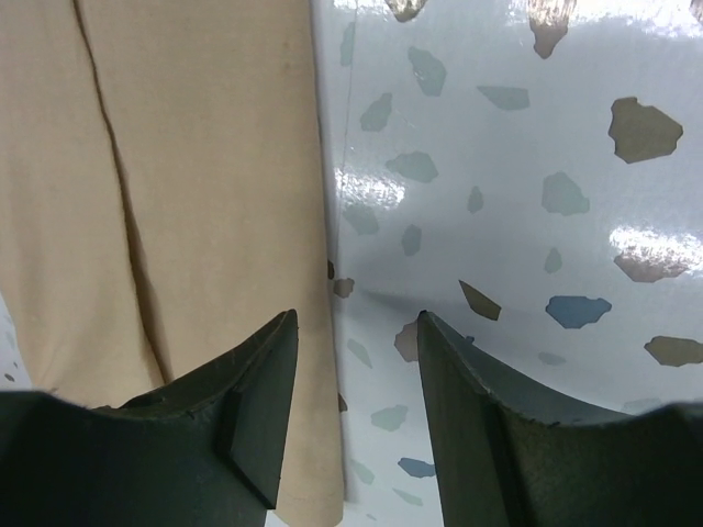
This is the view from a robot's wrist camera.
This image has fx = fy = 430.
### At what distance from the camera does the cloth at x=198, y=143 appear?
6.7 inches.

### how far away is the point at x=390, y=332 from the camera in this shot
6.7 inches.

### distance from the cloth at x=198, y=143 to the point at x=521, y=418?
6.2 inches.

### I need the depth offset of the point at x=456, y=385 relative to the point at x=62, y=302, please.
-6.2 inches.

